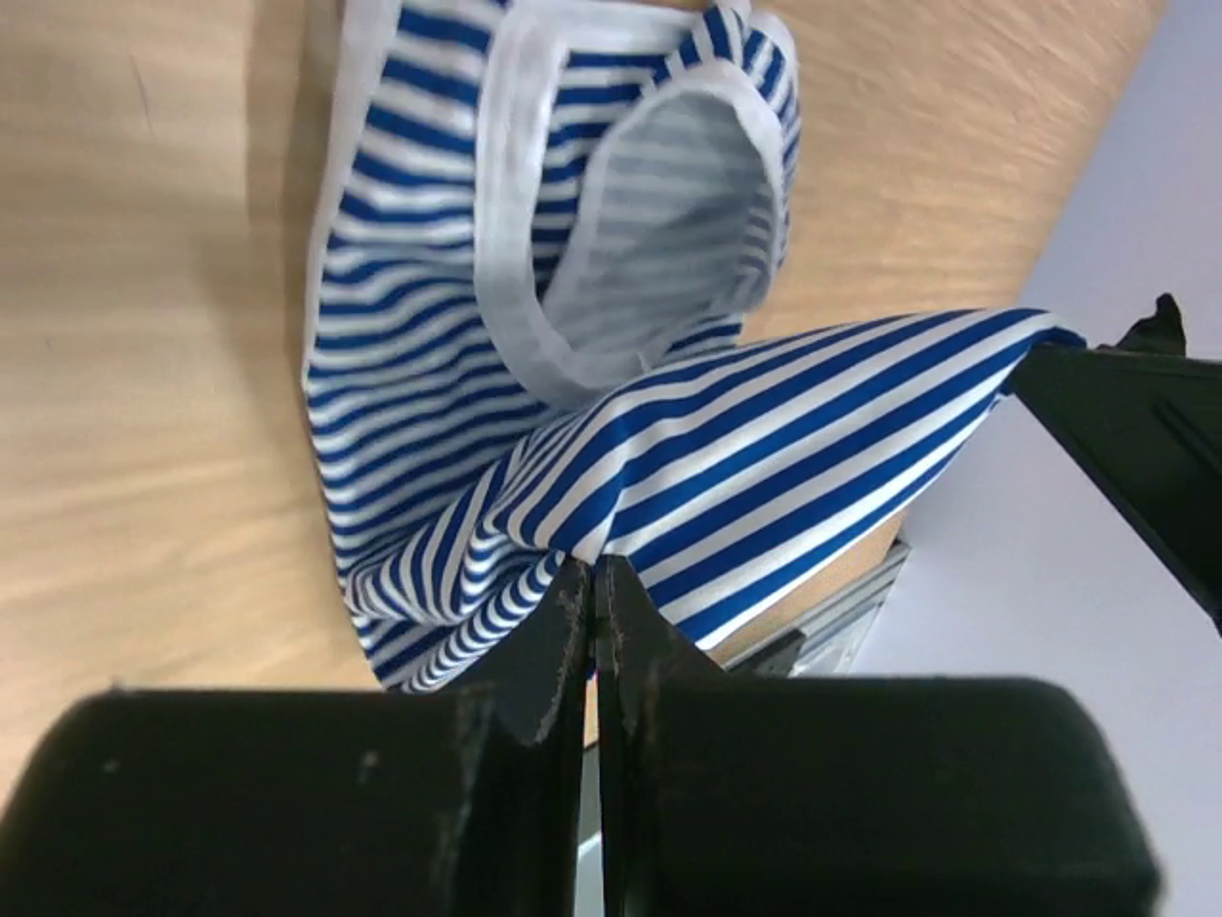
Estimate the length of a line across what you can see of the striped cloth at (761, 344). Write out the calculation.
Physical size ≈ 18.9 cm
Opposite edges: (308, 344), (1030, 344)
Apparent size = 1030 - 308 = 722 px
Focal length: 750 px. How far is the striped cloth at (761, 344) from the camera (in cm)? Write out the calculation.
Distance = focal length · physical size / apparent size = 750 · 18.9 / 722 = 19.6 cm
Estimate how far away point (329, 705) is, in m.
0.033
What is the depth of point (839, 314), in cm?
39.2
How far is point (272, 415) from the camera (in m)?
0.193
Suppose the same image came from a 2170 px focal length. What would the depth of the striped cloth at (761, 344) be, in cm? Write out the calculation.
Distance = focal length · physical size / apparent size = 2170 · 18.9 / 722 = 56.8 cm
